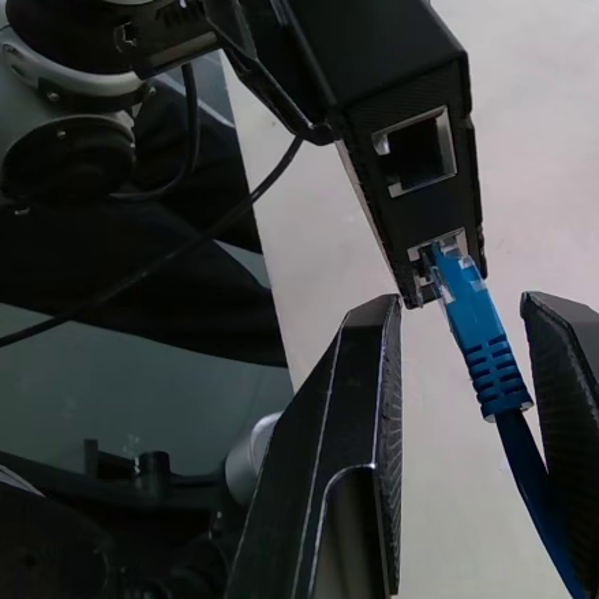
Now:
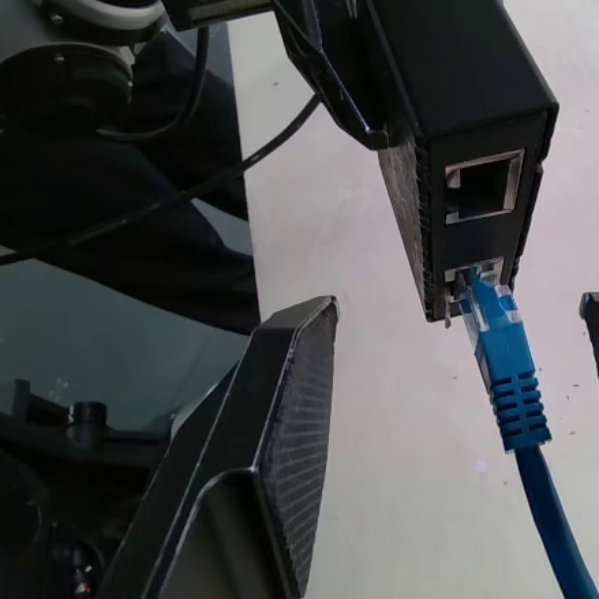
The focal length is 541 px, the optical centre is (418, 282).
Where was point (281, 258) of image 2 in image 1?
[296, 286]
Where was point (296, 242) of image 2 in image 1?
[307, 268]
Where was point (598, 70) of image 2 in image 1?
[575, 52]
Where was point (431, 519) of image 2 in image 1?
[463, 520]
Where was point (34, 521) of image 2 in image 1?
[103, 569]
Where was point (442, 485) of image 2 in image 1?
[470, 484]
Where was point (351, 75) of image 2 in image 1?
moved
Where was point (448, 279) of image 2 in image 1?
moved
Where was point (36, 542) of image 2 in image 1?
[106, 588]
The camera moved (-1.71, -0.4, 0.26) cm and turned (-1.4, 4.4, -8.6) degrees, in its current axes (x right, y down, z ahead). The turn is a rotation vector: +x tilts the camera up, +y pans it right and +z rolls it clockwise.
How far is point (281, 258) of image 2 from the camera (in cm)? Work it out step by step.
In image 1: (296, 286)
Lens distortion: small
Without the rotation = (296, 286) rotated by (1.4, -4.4, 8.6) degrees = (253, 251)
Disparity in x = 253 − 281 = -28 px
Pixels from centre = 253 − 418 = -165 px
Depth = (focal length × move right − pixels from centre × move ahead) / disparity = (541 × (-1.71) − (-165) × 0.26) / (-28) = (-925.11 − (-42.9)) / (-28) = -882.21 / (-28) = 31.5 cm
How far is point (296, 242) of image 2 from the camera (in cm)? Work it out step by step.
In image 1: (307, 268)
Lens distortion: small
Without the rotation = (307, 268) rotated by (1.4, -4.4, 8.6) degrees = (267, 234)
Disparity in x = 267 − 296 = -29 px
Pixels from centre = 267 − 418 = -151 px
Depth = (focal length × move right − pixels from centre × move ahead) / disparity = (541 × (-1.71) − (-151) × 0.26) / (-29) = (-925.11 − (-39.26)) / (-29) = -885.85 / (-29) = 30.5 cm
